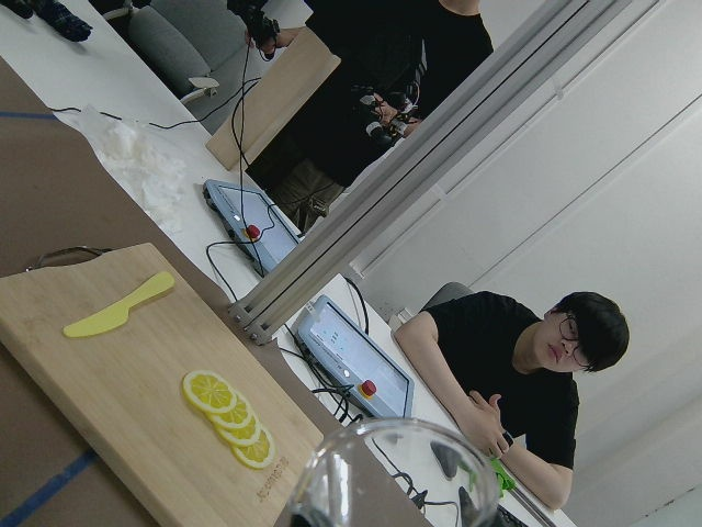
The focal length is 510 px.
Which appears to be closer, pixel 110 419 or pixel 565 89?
pixel 110 419

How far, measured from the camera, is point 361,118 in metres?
1.528

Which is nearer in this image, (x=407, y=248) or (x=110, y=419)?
(x=110, y=419)

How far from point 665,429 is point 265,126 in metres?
2.070

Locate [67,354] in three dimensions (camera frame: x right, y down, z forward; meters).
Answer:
(-0.246, 0.080, 0.438)

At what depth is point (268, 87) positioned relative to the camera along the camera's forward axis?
1.239 meters

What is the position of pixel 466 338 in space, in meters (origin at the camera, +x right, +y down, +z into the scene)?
(0.308, 0.207, 1.367)

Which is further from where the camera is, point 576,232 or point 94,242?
point 576,232

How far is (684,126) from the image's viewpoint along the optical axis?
217.2 cm

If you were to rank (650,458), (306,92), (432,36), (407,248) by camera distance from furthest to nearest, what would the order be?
(407,248) → (650,458) → (432,36) → (306,92)

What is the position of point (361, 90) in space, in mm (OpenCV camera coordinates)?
(24, -455, 1348)

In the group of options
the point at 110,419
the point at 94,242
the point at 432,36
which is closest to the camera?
the point at 110,419

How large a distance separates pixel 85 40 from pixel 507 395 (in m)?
1.373

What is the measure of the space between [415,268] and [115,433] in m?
2.232

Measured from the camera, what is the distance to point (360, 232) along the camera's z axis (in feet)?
2.011

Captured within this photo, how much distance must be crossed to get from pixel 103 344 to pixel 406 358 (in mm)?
928

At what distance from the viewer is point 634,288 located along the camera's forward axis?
2373 mm

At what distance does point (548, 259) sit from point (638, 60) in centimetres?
93.2

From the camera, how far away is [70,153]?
67.0 centimetres

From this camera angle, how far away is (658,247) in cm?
231.0

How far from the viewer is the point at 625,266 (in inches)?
92.95

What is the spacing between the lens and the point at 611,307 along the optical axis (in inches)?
46.82

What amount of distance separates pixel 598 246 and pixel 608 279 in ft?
0.550
